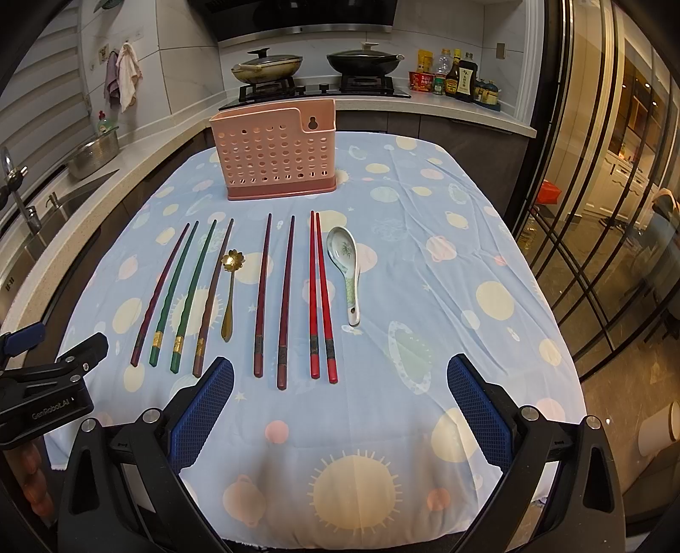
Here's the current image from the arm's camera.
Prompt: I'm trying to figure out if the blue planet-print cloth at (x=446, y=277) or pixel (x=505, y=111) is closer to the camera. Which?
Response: blue planet-print cloth at (x=446, y=277)

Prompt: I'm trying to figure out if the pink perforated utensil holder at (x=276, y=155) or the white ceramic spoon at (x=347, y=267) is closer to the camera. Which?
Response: white ceramic spoon

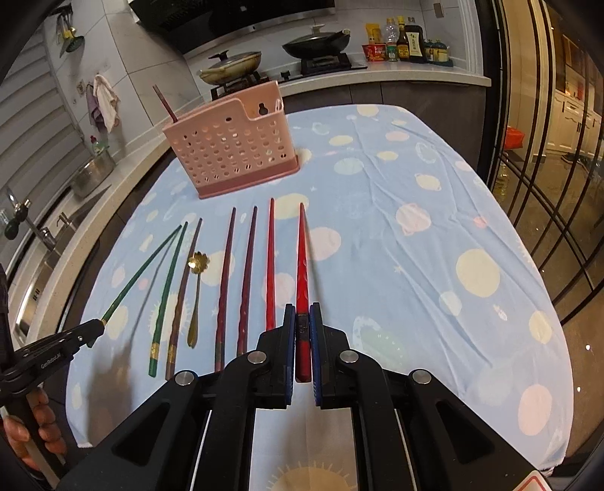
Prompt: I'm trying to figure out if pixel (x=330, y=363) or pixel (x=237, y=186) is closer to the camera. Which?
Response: pixel (x=330, y=363)

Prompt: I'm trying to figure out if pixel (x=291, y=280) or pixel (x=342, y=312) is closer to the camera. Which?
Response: pixel (x=342, y=312)

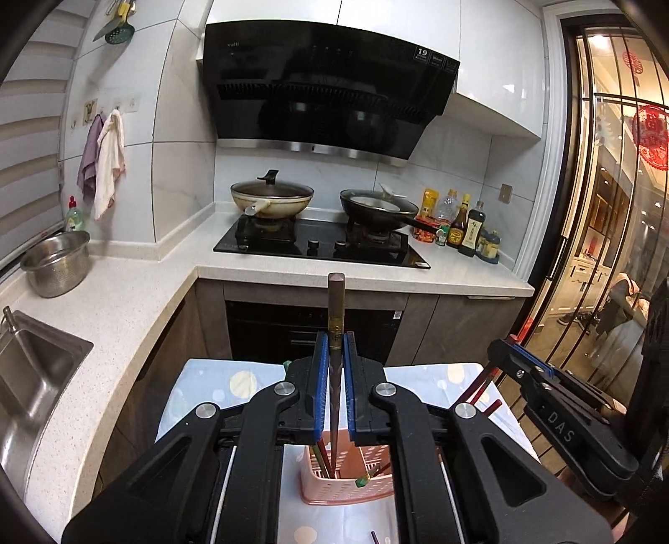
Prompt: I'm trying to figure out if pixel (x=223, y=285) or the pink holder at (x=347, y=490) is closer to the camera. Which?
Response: pink holder at (x=347, y=490)

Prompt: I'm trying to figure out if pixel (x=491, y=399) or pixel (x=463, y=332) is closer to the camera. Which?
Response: pixel (x=491, y=399)

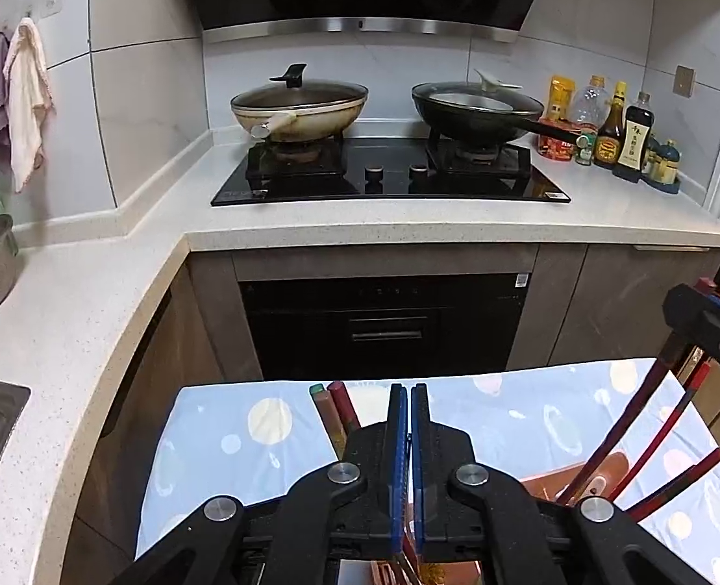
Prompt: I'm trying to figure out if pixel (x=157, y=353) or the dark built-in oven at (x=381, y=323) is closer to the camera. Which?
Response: pixel (x=157, y=353)

